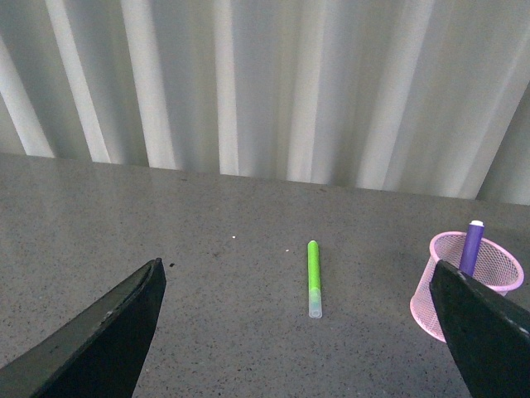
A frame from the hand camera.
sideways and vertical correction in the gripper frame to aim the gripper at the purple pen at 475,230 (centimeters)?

The sideways and vertical offset from the gripper's axis to the purple pen at 475,230 is 22.6 centimeters to the right and 13.8 centimeters down.

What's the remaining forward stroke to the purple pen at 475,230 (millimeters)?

223 millimeters or so.

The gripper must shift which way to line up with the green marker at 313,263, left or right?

Confirmed: right.

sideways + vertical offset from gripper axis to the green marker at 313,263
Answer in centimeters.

Move 5.9 centimeters to the right and 23.3 centimeters down.

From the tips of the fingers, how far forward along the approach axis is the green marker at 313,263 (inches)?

I'd say 11.0 inches.

